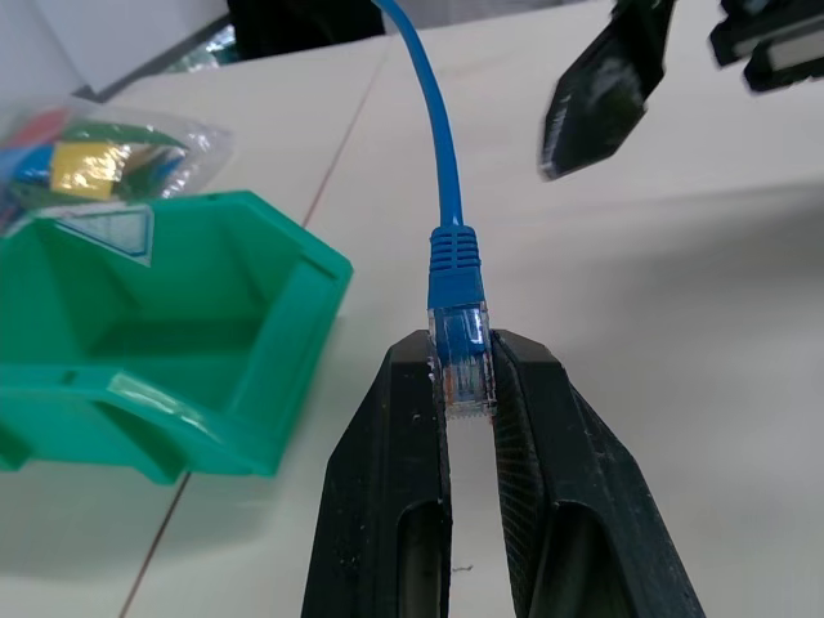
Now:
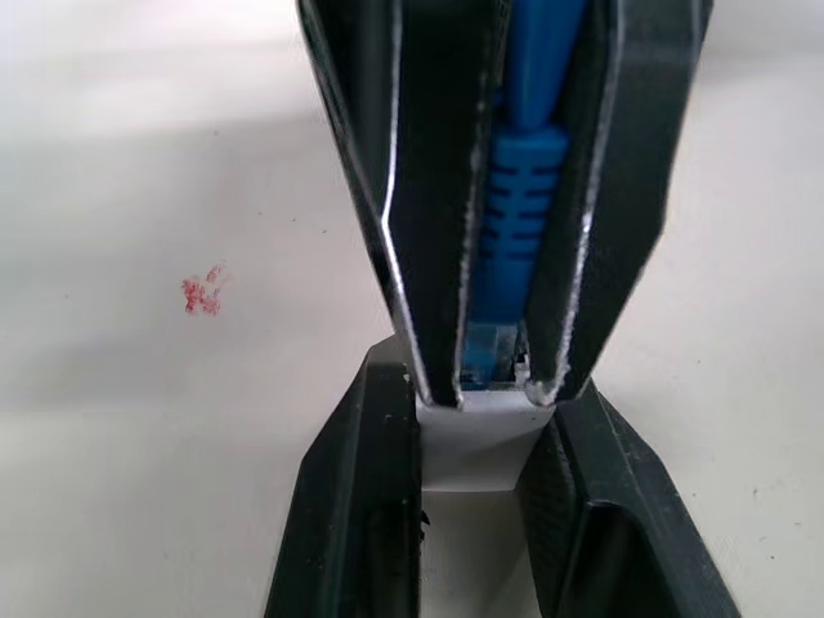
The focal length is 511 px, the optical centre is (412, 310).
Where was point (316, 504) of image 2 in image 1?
on the gripper
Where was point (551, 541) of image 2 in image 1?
on the gripper
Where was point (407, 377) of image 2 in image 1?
on the gripper
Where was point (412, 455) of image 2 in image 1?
on the gripper
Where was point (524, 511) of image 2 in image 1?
on the gripper
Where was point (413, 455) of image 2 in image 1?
on the gripper
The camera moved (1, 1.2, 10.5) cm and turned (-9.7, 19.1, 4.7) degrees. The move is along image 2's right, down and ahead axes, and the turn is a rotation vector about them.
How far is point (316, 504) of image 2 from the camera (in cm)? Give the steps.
In image 1: it moves with the camera, so can't triangulate
Depth by eye ≈ 6.0 cm
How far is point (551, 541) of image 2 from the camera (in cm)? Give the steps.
In image 1: it moves with the camera, so can't triangulate
Depth by eye ≈ 6.6 cm
